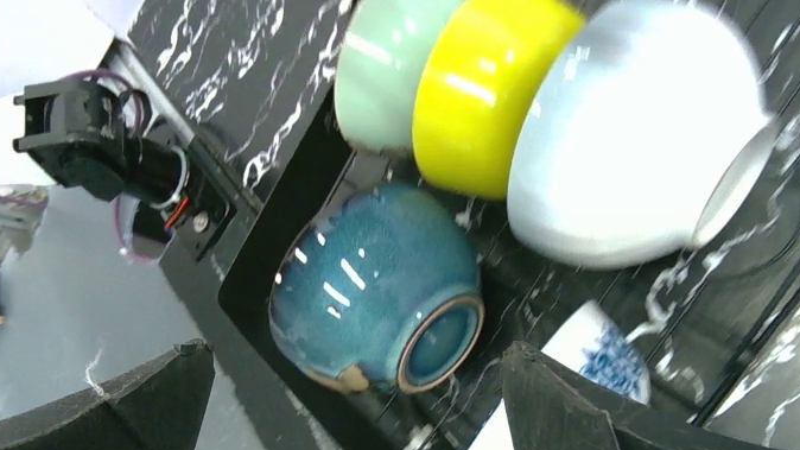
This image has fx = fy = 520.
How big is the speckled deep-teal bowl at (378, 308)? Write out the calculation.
Actual size ≈ 10.7 cm
Edges: (306, 373), (454, 224)
Apparent size = √((454 - 306)² + (373 - 224)²) = 210 px
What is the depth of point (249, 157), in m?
0.490
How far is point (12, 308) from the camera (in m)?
0.752
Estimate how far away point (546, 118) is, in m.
0.194
